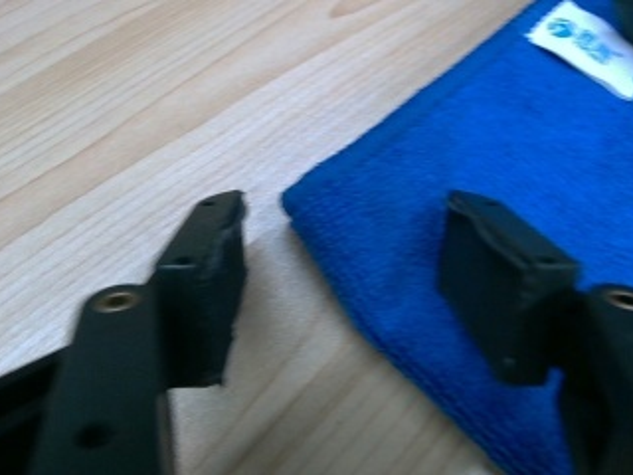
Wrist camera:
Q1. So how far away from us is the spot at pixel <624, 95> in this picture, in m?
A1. 0.126 m

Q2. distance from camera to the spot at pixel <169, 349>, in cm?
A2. 7.3 cm

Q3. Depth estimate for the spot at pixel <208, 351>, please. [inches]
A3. 2.9 in

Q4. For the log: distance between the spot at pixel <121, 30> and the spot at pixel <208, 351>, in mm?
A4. 116 mm

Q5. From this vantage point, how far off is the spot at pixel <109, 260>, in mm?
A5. 109 mm

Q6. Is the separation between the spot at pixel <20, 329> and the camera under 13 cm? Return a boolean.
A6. True

